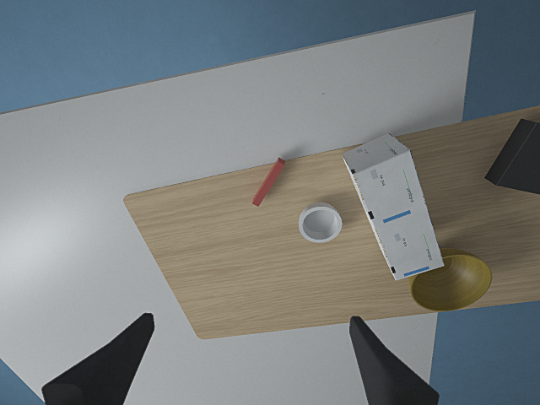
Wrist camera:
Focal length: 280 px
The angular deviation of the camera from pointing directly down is 28 degrees.
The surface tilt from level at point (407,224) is 0 degrees.
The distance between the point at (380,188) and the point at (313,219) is 10.7 centimeters.
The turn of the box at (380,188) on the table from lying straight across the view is 63 degrees.
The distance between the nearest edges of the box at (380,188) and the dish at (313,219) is 2.9 centimeters.
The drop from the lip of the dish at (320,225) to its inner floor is 1.4 centimeters.
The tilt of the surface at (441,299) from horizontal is 66 degrees.
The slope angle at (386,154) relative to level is 89 degrees.
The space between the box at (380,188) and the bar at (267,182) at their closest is 6.3 centimeters.
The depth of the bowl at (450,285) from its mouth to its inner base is 4.0 centimeters.
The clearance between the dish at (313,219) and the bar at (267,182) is 5.0 centimeters.
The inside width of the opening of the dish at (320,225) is 4.3 centimeters.
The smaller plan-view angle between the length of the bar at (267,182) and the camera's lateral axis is 60 degrees.
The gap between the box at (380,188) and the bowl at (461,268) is 0.7 centimeters.
